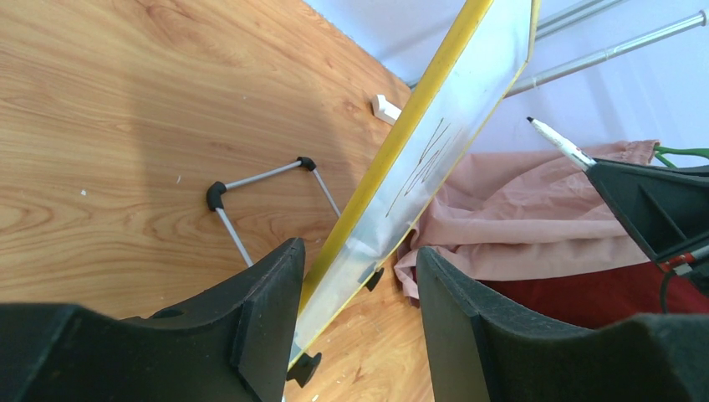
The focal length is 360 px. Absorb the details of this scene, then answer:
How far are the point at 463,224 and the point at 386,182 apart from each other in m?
0.405

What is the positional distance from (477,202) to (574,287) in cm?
26.1

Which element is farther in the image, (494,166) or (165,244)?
(494,166)

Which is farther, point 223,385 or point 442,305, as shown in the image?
point 442,305

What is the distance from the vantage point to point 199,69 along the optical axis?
1.014 feet

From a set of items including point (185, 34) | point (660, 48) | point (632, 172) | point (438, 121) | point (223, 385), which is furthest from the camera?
point (660, 48)

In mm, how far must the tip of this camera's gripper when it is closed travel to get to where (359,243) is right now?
8

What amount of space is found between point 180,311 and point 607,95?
3.002 feet

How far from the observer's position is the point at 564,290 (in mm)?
576

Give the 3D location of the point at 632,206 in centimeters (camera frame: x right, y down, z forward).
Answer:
(20.4, 0.1, 26.8)

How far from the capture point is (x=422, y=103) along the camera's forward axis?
0.107 m

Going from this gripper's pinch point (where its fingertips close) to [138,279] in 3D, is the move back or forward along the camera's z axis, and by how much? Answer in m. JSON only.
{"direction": "forward", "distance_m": 0.070}

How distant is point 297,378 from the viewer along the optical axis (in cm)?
27.9

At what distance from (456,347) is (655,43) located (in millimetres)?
916

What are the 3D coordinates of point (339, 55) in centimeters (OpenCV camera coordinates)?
(-3.5, -23.9, 57.8)

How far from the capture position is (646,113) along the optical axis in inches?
28.38

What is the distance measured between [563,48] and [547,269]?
572 millimetres

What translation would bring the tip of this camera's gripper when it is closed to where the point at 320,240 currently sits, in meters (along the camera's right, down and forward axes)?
(-0.043, 0.021, 0.244)

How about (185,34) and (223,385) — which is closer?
(223,385)

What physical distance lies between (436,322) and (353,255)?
2.49 inches

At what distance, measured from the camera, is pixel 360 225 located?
0.436 feet

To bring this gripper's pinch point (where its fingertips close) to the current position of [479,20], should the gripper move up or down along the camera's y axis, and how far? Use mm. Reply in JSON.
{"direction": "up", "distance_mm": 69}

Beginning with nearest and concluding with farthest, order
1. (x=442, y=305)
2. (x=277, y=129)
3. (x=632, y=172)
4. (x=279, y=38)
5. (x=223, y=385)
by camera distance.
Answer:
(x=223, y=385), (x=442, y=305), (x=632, y=172), (x=277, y=129), (x=279, y=38)

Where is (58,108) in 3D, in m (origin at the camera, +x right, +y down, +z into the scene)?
(-0.175, -0.056, 0.207)

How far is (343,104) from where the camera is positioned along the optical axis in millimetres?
540

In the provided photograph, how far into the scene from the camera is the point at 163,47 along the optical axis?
11.09 inches

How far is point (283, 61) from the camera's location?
1.399ft
